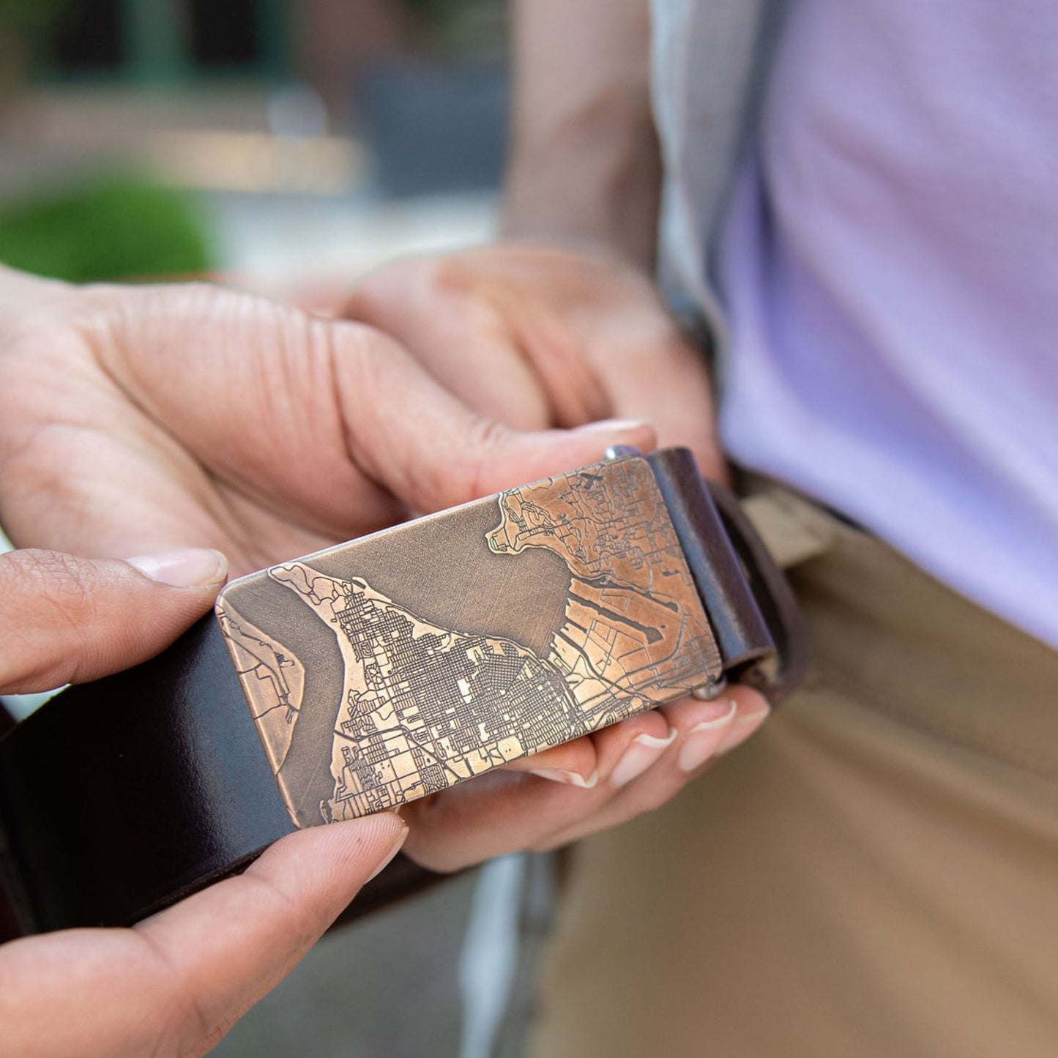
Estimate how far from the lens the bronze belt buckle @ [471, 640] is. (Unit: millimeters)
It's roughly 217 millimeters from the lens.
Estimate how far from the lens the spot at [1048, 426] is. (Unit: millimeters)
It's roughly 231 millimeters from the lens.
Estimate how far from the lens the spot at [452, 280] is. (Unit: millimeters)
It's roughly 284 millimeters from the lens.
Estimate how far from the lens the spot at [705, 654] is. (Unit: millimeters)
It's roughly 224 millimeters from the lens.
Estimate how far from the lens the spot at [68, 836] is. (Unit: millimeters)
It's roughly 223 millimeters from the lens.
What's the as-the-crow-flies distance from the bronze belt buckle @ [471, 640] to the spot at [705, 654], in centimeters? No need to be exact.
Around 4 centimeters.
